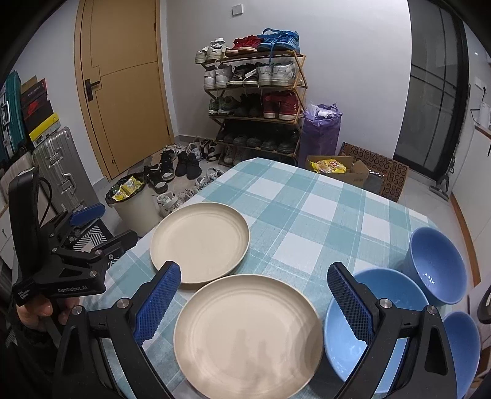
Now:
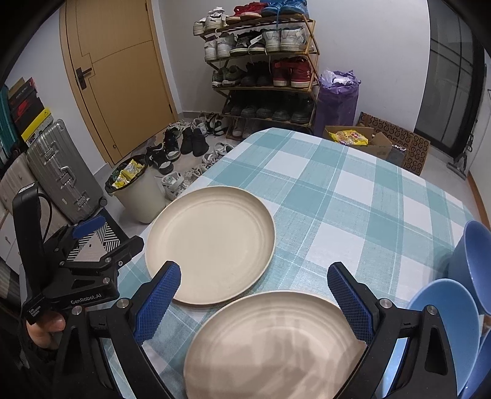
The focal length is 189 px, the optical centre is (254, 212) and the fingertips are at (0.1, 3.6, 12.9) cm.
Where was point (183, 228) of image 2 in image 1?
[180, 233]
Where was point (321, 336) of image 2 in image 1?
[283, 314]
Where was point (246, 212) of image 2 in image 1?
[229, 222]
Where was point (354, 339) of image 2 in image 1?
[313, 320]
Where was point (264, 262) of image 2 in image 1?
[239, 257]
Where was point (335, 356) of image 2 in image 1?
[294, 330]
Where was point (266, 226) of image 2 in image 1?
[244, 233]
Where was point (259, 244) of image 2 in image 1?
[237, 245]
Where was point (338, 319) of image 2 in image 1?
[298, 301]
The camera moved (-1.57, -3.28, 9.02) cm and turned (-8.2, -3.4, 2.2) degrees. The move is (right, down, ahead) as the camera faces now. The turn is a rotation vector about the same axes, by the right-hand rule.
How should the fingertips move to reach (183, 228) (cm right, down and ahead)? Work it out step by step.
Match in image 1: (180, 233)
Lens distortion: small
Corrected for the turn = (180, 233) rotated by (8.2, 3.4, -2.2) degrees = (193, 208)
Parallax in y = 208 - 228 = -20 px
Pixels from centre = 208 - 212 = -4 px
Depth = (focal length · move down - pixels from centre · move ahead) / parallax = (189 · (-3.28) - (-4) · 9.02) / (-20) = (-619.92 - (-36.08)) / (-20) = -583.84 / (-20) = 29.2 cm
Right of the camera ≈ -11.5 cm
Down from the camera ≈ 2.6 cm
From the fingertips = (right, down, depth) - fingertips = (-11.5, 2.6, 29.2) - (0.1, 3.6, 12.9) = (-11.6, -1.0, 16.3) cm
Would closing now pinch that exact spot? no
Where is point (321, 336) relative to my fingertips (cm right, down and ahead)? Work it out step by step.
Match in image 1: (283, 314)
Lens distortion: too large to triangulate
Estimated depth ≈ 17.2 cm
Right of the camera ≈ 7.7 cm
Down from the camera ≈ 14.1 cm
From the fingertips = (right, down, depth) - fingertips = (7.7, 14.1, 17.2) - (0.1, 3.6, 12.9) = (7.6, 10.5, 4.3) cm
Would closing now pinch that exact spot? no
